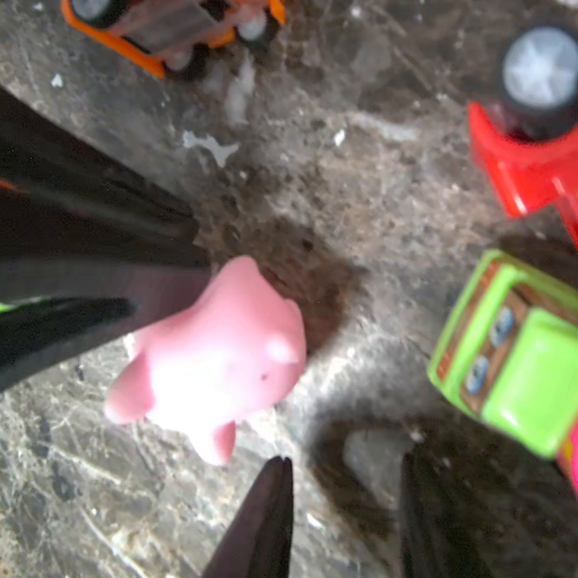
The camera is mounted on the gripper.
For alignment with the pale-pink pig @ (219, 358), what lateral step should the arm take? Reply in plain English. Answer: The left-right offset of the pale-pink pig @ (219, 358) with respect to the end effector is 24 millimetres to the left.
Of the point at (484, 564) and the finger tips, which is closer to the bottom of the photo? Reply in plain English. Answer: The point at (484, 564) is nearer the bottom of the photo than the finger tips.
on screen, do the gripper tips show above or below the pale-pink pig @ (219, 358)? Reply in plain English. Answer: In the frame, the gripper tips are below the pale-pink pig @ (219, 358).
